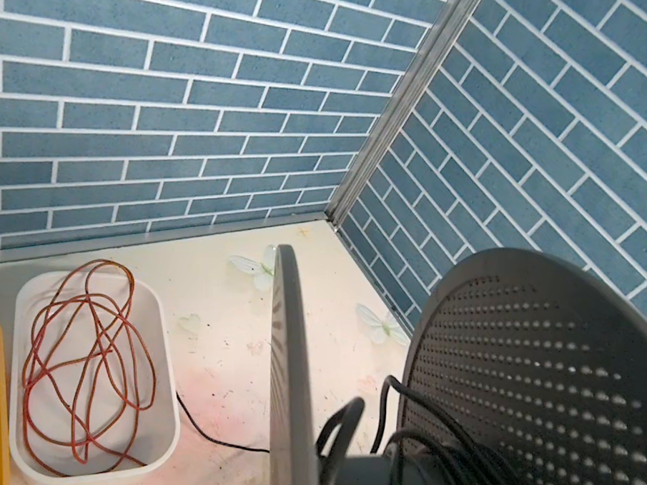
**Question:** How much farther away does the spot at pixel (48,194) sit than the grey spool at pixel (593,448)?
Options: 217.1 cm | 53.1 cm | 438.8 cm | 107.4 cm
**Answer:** 53.1 cm

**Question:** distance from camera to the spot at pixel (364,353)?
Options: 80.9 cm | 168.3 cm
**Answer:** 80.9 cm

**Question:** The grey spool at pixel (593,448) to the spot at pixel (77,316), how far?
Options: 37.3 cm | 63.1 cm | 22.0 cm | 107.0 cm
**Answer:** 63.1 cm

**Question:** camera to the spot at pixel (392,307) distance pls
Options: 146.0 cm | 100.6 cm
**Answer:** 100.6 cm

